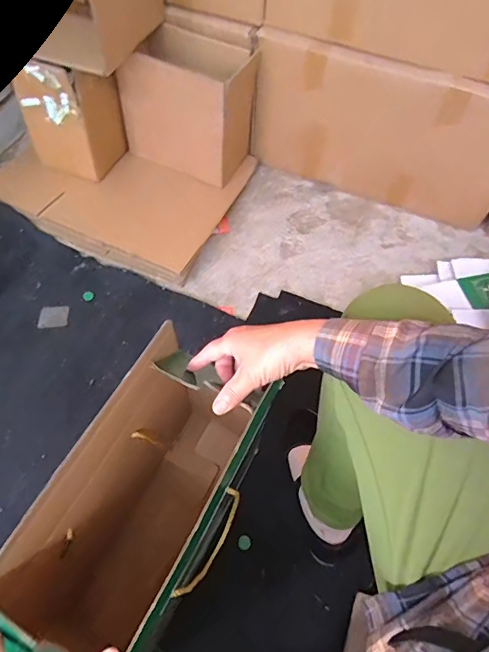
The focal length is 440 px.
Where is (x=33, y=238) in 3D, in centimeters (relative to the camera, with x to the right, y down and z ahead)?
(-46.1, -19.1, 95.3)

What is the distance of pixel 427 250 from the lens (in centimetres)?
102.3

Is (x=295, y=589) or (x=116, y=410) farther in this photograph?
(x=295, y=589)

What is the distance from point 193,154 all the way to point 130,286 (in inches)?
13.25

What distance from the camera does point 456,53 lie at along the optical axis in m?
0.866

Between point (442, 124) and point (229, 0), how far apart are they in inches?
19.82

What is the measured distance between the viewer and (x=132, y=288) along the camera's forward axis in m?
0.953

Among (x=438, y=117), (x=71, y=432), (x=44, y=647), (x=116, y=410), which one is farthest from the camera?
(x=438, y=117)

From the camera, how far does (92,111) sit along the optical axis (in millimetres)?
912

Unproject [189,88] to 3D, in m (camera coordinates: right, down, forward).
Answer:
(-0.111, -0.474, 0.875)

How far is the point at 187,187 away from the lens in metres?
1.065

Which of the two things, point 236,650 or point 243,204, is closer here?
point 236,650

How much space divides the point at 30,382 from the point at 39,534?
453mm

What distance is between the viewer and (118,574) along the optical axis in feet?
2.158

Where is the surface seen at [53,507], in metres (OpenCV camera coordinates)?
(-0.202, 0.191, 0.462)

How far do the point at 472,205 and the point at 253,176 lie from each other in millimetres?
529

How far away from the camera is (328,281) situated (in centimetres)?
97.2

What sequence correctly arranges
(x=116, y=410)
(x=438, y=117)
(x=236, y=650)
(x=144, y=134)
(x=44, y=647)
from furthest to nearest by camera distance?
(x=144, y=134), (x=438, y=117), (x=236, y=650), (x=116, y=410), (x=44, y=647)

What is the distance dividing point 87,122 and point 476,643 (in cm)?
101.1

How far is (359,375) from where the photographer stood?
377 mm

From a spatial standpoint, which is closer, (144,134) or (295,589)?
(295,589)

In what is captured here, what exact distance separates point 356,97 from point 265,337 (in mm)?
717

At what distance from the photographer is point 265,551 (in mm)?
704
